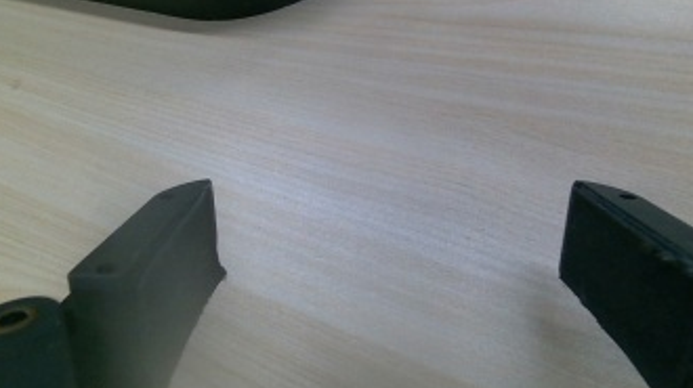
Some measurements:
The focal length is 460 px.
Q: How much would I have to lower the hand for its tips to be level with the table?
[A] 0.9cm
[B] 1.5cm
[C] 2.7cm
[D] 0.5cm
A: C
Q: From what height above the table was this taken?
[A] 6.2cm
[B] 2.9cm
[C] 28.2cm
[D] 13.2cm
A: D
